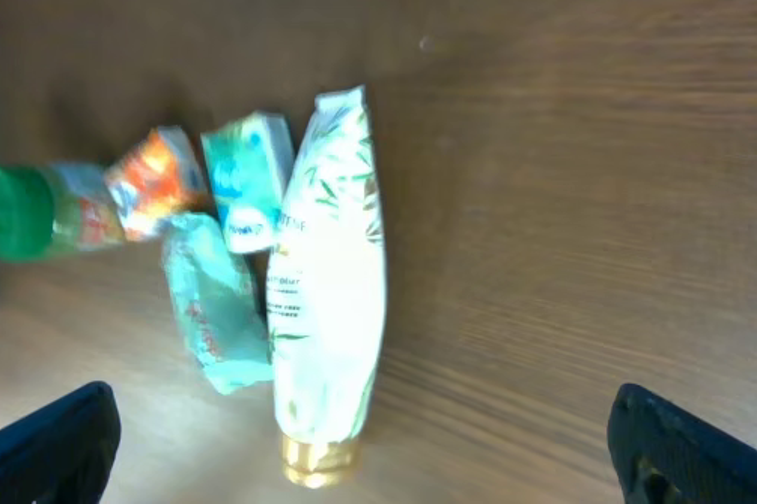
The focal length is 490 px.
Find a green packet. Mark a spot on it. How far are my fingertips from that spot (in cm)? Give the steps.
Where the fingertips would meet: at (357, 410), depth ≈ 9.5 cm
Green packet: at (206, 273), depth ≈ 30.0 cm
Ahead = object depth - fingertip depth = 30.0 - 9.5 = 20.5 cm
Right of the fingertips ≈ -9.3 cm
Down from the fingertips ≈ -0.9 cm
Total distance = √(ahead² + right² + down²) = √(20.5² + (-9.3)² + (-0.9)²) = 22.5 cm
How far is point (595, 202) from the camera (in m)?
0.218
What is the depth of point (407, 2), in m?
0.252
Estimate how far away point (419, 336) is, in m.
0.271
